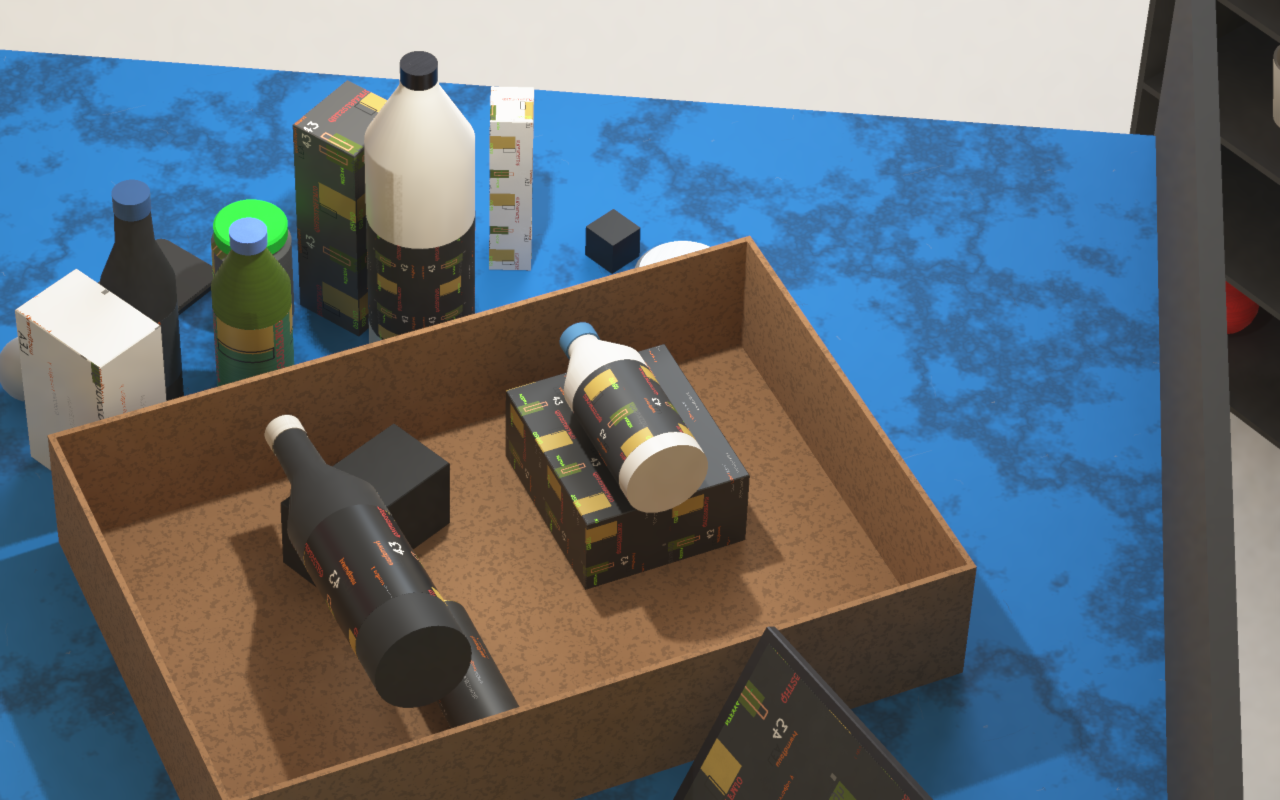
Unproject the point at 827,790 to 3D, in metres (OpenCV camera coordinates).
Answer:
(0.133, 0.278, 2.843)

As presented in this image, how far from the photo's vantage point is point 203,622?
10.193 feet

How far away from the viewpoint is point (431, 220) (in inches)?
124.97

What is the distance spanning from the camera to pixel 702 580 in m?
3.154

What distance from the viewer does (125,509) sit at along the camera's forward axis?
3.167 m

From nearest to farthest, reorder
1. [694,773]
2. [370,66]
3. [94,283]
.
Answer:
[694,773] < [94,283] < [370,66]

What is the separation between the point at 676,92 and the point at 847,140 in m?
1.351

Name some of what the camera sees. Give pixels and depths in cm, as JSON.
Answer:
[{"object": "box", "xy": [84, 359], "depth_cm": 308.3}]

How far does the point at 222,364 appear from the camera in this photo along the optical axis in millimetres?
3221

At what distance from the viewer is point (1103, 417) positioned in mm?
3302

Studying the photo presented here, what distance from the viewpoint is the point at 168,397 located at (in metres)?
3.246

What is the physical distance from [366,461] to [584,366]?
0.615 feet

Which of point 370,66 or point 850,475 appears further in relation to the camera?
point 370,66

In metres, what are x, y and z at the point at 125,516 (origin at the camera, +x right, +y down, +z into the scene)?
(-0.408, 0.092, 3.172)

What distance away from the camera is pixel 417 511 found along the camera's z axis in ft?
10.309

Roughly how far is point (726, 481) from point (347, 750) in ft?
1.207

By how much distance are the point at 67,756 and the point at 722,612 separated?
1.707 feet

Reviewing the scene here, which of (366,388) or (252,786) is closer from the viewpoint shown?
(252,786)
